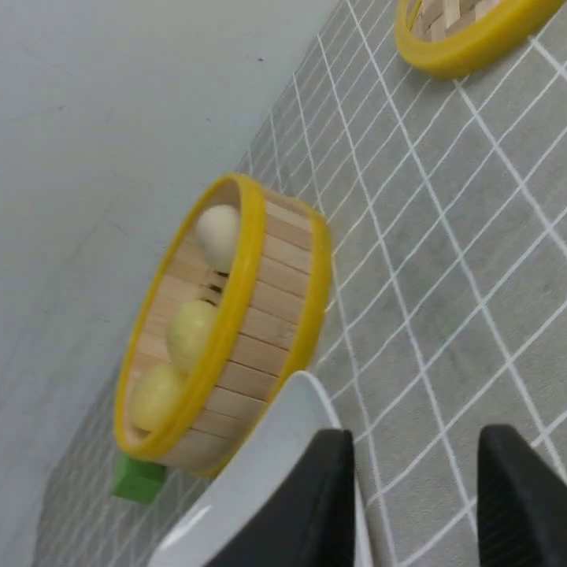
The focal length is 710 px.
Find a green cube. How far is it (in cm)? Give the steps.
Position in the image: (138, 475)
Opposite edges: (113, 473), (161, 486)
Size in the image = sqrt((161 - 113)^2 + (486 - 473)^2) = 50 px
Real size: about 4.2 cm
Distance from the camera = focal length * real size / size in the image = 710 * 4.2 / 50 = 59.6 cm
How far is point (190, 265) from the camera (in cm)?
62.7
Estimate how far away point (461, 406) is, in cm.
31.6
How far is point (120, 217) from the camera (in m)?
0.835
